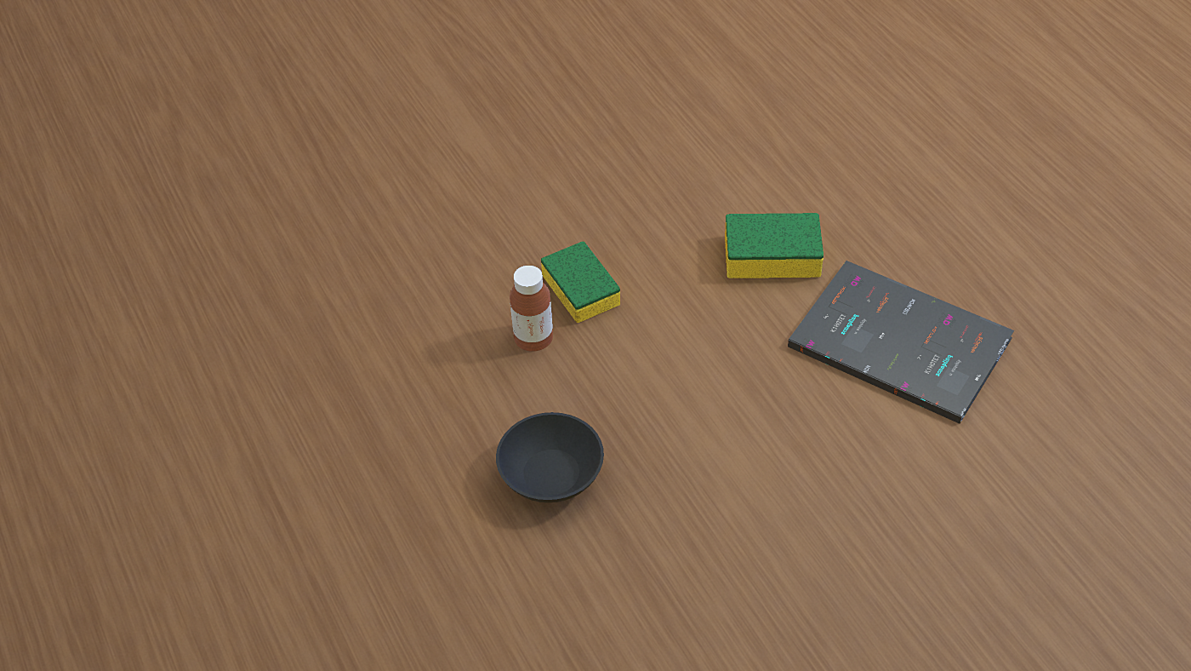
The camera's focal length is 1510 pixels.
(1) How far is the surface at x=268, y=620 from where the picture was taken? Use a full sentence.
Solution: The range from the camera to the surface at x=268, y=620 is 1.44 meters.
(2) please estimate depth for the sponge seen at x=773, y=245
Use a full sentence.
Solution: Relative to the camera, the sponge seen at x=773, y=245 sits at a depth of 1.69 meters.
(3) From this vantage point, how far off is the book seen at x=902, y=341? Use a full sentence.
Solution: The camera is separated from the book seen at x=902, y=341 by 1.63 meters.
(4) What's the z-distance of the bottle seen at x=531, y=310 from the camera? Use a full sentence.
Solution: The bottle seen at x=531, y=310 sits 1.60 meters from the camera.
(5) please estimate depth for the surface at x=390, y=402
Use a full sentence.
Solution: Measured from the camera, the surface at x=390, y=402 is 1.61 meters away.
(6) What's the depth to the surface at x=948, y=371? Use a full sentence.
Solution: The distance from the camera to the surface at x=948, y=371 is 1.60 meters.
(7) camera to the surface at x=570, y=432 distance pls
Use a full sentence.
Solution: The surface at x=570, y=432 appears at a camera distance of 1.55 meters.
